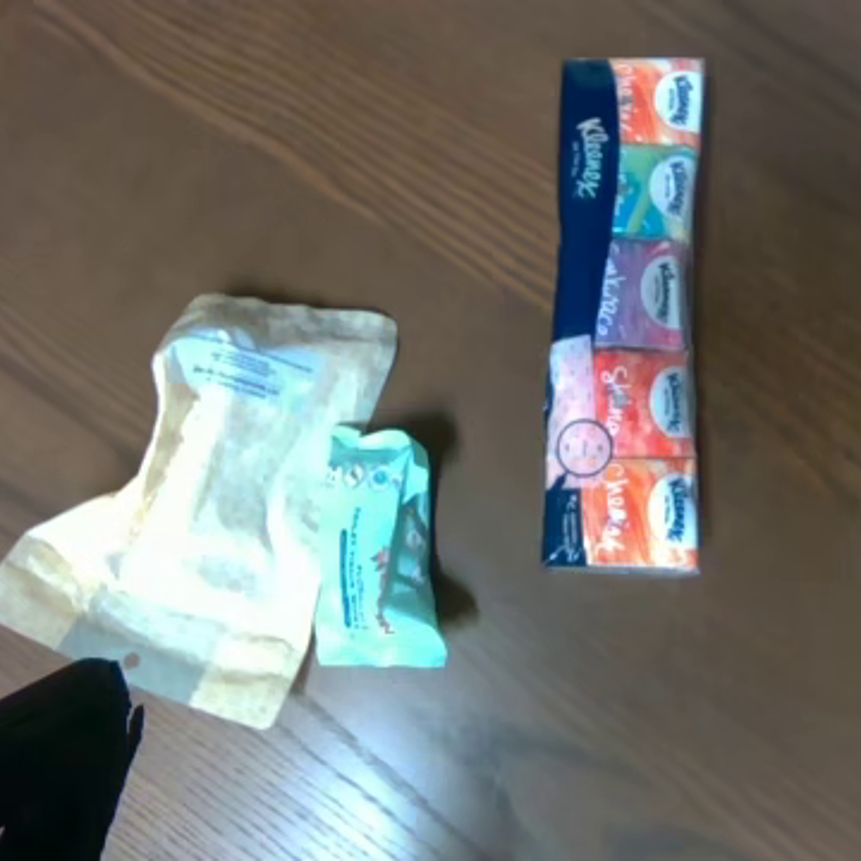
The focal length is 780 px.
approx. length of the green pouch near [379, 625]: 11.9 cm
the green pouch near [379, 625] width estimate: 5.4 cm
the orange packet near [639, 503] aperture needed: 5.4 cm
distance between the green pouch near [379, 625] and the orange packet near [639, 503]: 14.0 cm
